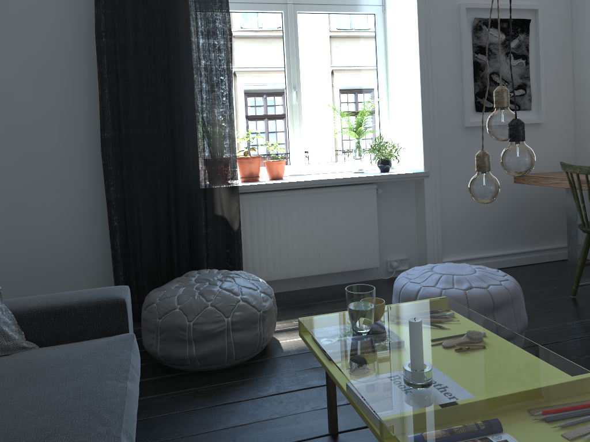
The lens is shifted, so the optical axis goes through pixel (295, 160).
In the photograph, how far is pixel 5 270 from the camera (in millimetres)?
2941

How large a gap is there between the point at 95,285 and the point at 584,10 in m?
3.94

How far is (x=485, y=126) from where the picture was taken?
3756 millimetres

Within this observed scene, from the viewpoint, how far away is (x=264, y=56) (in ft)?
12.5

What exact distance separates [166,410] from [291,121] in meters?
2.31

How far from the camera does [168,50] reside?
3.02 m

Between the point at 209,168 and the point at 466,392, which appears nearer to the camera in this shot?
the point at 209,168

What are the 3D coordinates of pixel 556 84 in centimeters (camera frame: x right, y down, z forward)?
(202, -58, 391)

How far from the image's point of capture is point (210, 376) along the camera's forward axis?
2.28m

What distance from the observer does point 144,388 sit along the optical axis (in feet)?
7.21

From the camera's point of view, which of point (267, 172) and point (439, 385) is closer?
point (267, 172)

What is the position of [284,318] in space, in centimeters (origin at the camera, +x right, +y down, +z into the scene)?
(-6, 93, 297)

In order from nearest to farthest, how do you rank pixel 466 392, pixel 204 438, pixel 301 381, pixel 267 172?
pixel 204 438, pixel 301 381, pixel 267 172, pixel 466 392

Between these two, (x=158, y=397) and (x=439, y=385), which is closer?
(x=158, y=397)

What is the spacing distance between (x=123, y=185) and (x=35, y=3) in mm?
1175

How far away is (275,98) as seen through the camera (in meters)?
3.83

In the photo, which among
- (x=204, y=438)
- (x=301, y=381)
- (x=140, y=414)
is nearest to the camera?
(x=204, y=438)

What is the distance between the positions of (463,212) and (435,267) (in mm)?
1383

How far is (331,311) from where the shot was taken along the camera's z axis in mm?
3048

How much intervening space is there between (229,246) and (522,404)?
286 inches

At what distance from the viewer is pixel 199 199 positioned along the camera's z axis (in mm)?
3056

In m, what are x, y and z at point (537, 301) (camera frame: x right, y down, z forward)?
(1.45, 0.85, 3.03)

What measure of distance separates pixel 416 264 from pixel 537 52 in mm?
1853
